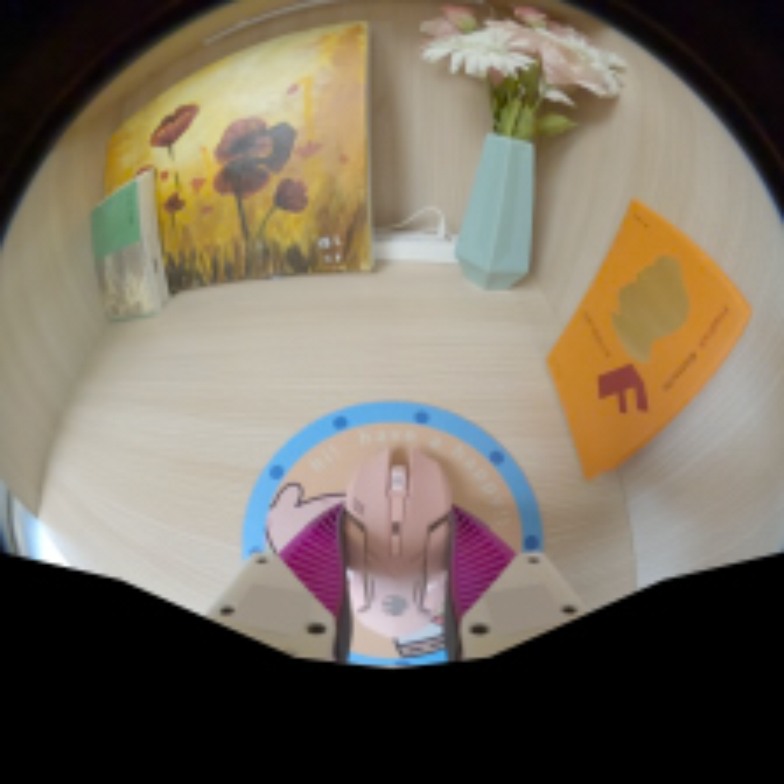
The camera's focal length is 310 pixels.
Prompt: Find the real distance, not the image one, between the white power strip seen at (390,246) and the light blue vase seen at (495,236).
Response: approximately 6.1 inches

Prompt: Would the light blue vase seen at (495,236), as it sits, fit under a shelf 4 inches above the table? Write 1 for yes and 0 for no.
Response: 0

